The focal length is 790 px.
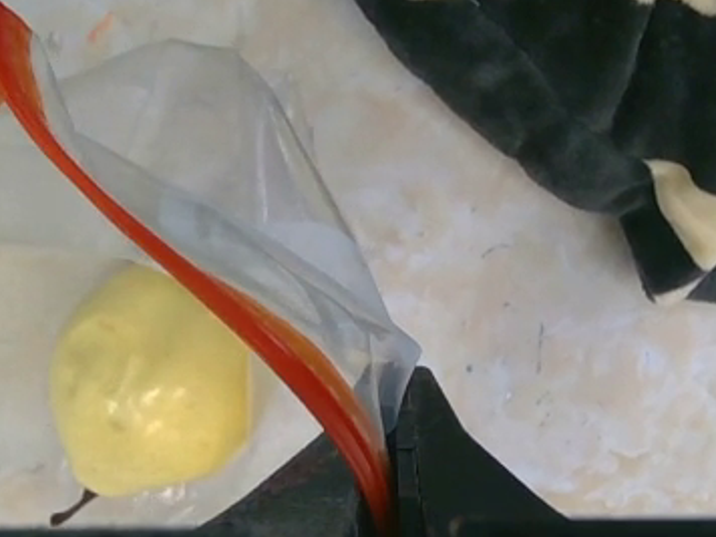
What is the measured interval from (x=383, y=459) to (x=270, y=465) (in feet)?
0.86

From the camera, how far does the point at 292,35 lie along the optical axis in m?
0.33

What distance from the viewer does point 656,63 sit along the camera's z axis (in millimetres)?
261

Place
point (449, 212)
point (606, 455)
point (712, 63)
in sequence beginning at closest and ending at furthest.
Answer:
point (712, 63) → point (449, 212) → point (606, 455)

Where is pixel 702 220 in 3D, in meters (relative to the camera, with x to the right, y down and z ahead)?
(0.145, -0.020, 0.321)

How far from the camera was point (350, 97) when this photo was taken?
342 millimetres

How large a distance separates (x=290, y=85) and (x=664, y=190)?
16.4cm

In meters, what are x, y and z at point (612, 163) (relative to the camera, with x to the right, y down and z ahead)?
(0.105, -0.043, 0.316)

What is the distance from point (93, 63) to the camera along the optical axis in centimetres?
31.1

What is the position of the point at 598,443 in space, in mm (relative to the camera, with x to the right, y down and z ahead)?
(125, 91, 402)

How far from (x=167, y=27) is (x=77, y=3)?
34 mm

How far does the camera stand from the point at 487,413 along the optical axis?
0.38 meters

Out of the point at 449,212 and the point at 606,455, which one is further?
the point at 606,455

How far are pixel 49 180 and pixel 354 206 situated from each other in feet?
0.41

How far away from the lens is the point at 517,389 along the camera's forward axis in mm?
383

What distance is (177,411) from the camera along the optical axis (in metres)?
0.27

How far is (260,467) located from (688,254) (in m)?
0.21

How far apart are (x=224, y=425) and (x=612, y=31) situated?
187mm

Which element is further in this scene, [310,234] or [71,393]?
[310,234]

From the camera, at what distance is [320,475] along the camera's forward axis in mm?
91

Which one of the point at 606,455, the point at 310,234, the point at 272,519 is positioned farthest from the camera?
the point at 606,455

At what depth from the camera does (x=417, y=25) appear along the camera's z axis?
0.29 metres
